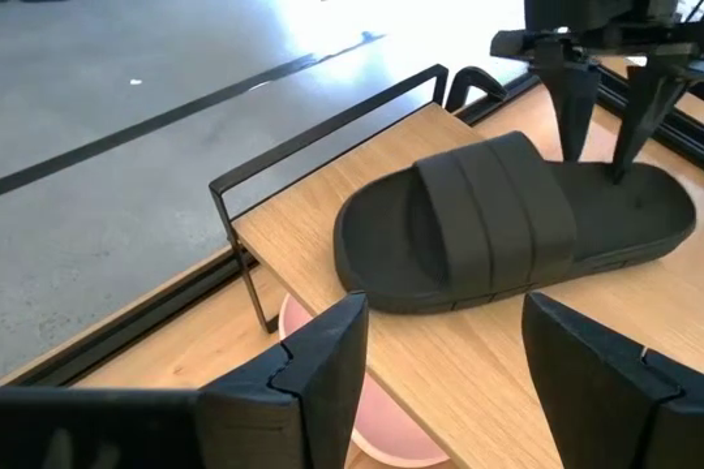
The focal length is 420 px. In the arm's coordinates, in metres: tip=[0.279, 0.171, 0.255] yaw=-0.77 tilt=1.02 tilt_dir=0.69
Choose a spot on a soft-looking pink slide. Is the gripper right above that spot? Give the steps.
Soft-looking pink slide: at (389, 437)
Going straight down, the gripper lands at: (374, 431)
Gap right in the picture ≈ 0.027 m
Gap up in the picture ≈ 0.026 m
Picture right, in the arm's axes = (cos(yaw), sin(yaw)) = (cos(-0.77), sin(-0.77)) = (0.718, -0.696)
Picture up, in the arm's axes = (-sin(yaw), cos(yaw)) = (0.696, 0.718)
Move = gap right * picture right + gap up * picture up = 0.027 * (0.718, -0.696) + 0.026 * (0.696, 0.718) = (0.037, 0.000) m
Target = tip + move = (0.279, 0.171) + (0.037, 0.000) = (0.316, 0.171) m
Distance to move = sqrt(0.037^2 + 0.000^2) = 0.037 m
Lined up (within 0.02 m)? 0.037 >= 0.02, so no
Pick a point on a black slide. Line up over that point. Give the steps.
Black slide: at (490, 223)
Going straight down, the gripper lands at: (374, 431)
Gap right in the picture ≈ 0.051 m
Gap up in the picture ≈ 0.091 m
Picture right, in the arm's axes = (cos(yaw), sin(yaw)) = (cos(-0.77), sin(-0.77)) = (0.718, -0.696)
Picture up, in the arm's axes = (-sin(yaw), cos(yaw)) = (0.696, 0.718)
Move = gap right * picture right + gap up * picture up = 0.051 * (0.718, -0.696) + 0.091 * (0.696, 0.718) = (0.100, 0.030) m
Target = tip + move = (0.279, 0.171) + (0.100, 0.030) = (0.379, 0.201) m
Distance to move = sqrt(0.100^2 + 0.030^2) = 0.104 m
Lined up already (within 0.02 m)? 0.104 >= 0.02, so no
